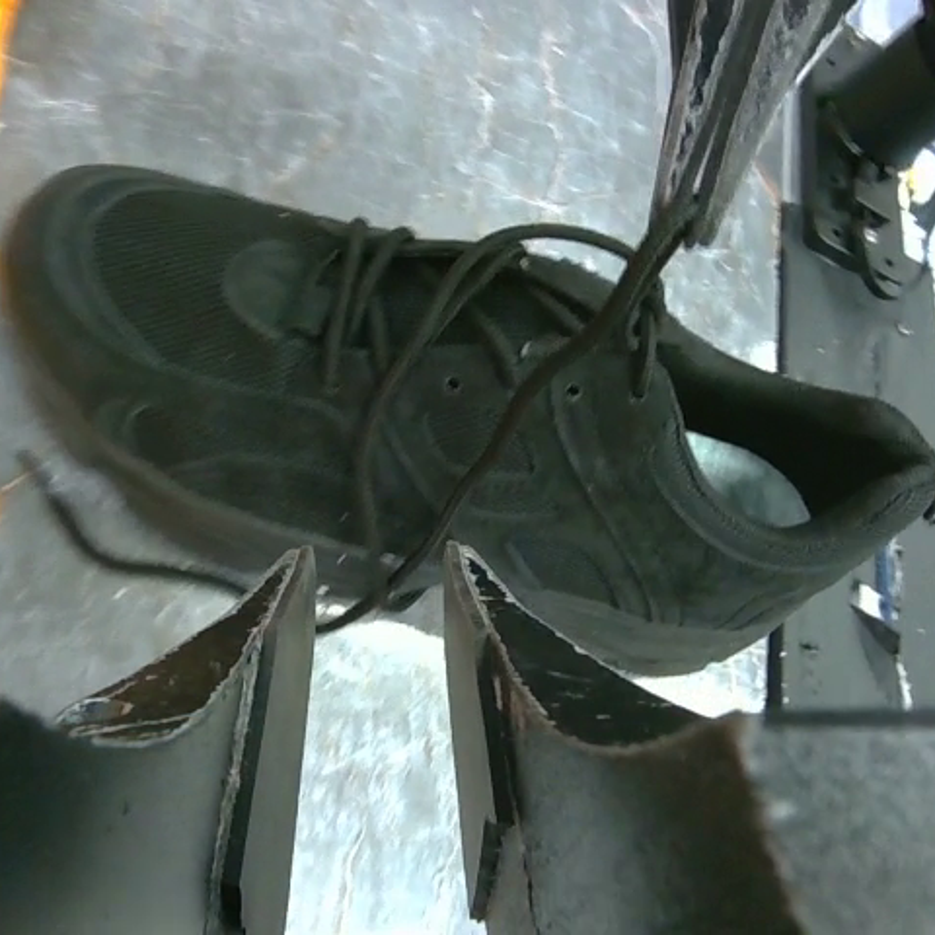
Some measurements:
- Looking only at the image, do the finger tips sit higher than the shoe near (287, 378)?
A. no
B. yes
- A
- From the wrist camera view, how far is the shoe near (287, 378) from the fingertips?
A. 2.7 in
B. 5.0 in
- A
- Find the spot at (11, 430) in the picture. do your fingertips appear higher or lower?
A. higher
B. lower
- B
